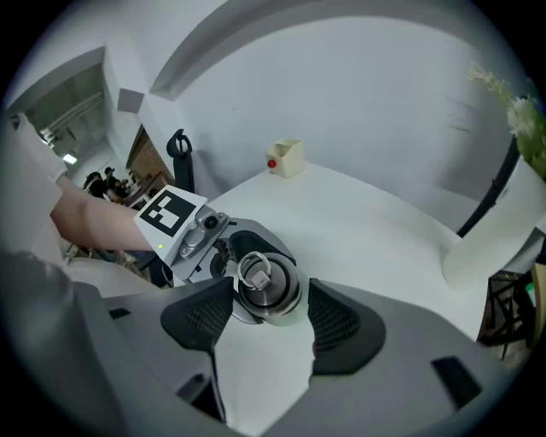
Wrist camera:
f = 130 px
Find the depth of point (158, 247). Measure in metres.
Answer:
about 0.109 meters
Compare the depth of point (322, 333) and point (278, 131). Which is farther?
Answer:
point (278, 131)
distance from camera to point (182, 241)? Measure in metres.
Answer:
about 0.137 meters
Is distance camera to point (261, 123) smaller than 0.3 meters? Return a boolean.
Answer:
false
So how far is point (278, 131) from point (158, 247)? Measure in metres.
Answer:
about 0.703 meters
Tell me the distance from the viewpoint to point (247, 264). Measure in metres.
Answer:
about 0.111 meters
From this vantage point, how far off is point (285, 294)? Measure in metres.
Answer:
about 0.093 meters
